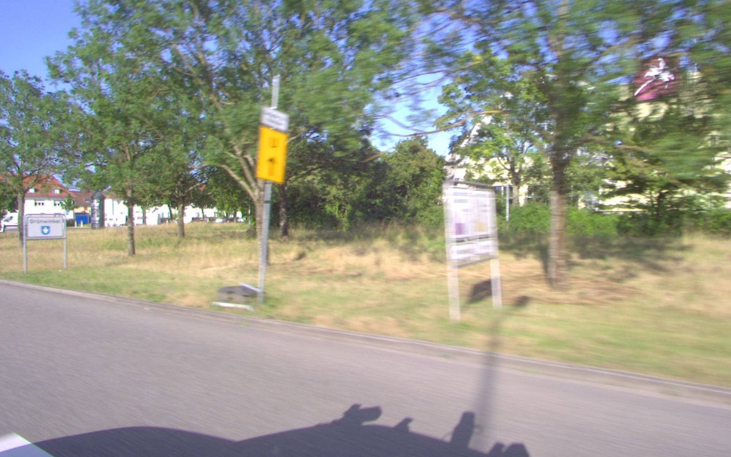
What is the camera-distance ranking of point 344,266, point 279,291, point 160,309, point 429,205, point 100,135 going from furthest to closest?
point 429,205 > point 100,135 > point 344,266 > point 279,291 > point 160,309

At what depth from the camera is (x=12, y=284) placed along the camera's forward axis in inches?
470

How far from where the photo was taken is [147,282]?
1079 centimetres

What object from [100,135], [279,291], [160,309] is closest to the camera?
[160,309]

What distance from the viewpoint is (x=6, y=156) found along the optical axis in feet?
79.4

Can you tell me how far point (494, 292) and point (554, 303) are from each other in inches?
61.7

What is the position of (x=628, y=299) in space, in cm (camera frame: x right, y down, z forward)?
(477, 124, 794)

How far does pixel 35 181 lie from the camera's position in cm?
2706

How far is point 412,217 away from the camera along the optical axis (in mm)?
33678

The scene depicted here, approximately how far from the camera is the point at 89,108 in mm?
19181

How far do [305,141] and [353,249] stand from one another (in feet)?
24.7

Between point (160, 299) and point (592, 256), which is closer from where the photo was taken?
point (160, 299)

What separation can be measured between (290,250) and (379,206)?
18.3 m

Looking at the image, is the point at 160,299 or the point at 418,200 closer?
the point at 160,299

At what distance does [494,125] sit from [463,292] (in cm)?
1980

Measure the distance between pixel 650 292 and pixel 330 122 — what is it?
272 inches

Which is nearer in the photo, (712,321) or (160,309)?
(712,321)

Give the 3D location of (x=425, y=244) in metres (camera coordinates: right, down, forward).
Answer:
(2.66, 0.66, 19.62)

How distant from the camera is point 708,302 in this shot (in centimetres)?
735

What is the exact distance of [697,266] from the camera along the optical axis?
10344 millimetres

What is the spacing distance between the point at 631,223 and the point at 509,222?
22.7 feet

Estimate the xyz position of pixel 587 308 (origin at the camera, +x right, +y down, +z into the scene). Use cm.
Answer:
(376, 130, 747)

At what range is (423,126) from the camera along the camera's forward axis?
28.5 feet
